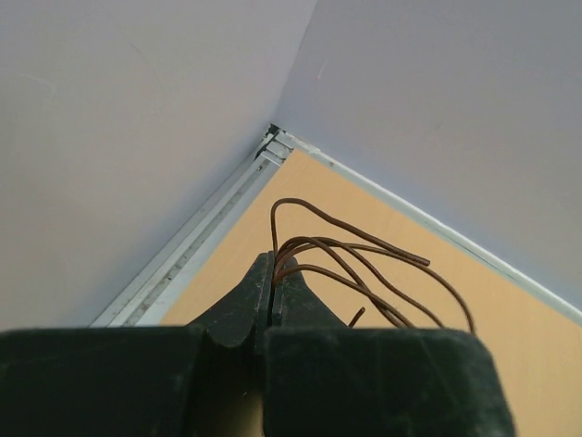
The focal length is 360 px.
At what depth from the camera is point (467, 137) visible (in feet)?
1.530

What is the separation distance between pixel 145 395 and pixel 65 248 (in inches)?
9.53

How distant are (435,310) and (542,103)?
0.890 ft

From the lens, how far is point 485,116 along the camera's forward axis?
441 mm

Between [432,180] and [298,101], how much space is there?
22.8 cm

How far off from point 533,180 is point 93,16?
1.663 feet

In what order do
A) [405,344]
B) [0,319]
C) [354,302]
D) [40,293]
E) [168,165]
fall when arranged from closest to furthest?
[405,344] < [0,319] < [40,293] < [168,165] < [354,302]

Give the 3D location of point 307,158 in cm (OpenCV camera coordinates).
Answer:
(2.5, -8.8, 53.7)

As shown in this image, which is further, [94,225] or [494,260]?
[494,260]

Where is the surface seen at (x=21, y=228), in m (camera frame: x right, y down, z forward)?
(-0.139, 0.005, 0.186)

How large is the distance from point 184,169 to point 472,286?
0.413 m

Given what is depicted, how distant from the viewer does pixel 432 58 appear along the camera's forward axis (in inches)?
16.70

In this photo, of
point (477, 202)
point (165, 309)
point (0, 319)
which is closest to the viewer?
point (0, 319)

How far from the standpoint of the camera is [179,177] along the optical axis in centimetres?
34.5

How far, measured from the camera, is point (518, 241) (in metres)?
0.531

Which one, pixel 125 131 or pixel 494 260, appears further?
pixel 494 260

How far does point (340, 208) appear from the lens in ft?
1.641

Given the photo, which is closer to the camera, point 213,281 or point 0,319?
point 0,319

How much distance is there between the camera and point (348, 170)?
56.8 cm

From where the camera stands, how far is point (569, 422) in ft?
1.401

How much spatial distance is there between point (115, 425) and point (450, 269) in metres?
0.536

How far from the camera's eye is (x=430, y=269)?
0.487 meters

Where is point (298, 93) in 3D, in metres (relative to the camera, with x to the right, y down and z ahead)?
(0.011, -0.180, 0.527)
